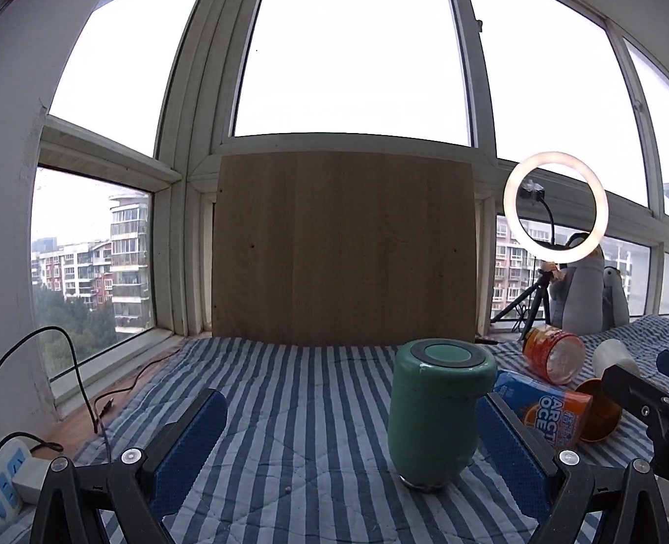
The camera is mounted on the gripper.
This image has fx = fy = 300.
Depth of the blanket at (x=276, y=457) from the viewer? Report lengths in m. roughly 0.233m
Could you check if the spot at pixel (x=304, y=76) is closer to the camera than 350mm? no
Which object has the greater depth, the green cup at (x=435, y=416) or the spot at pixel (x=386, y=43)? the spot at pixel (x=386, y=43)
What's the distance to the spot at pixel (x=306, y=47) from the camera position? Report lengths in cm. roughly 62.8cm
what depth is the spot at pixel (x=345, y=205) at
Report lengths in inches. roughly 23.3in
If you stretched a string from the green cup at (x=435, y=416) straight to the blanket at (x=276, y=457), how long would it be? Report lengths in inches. roughly 6.0in
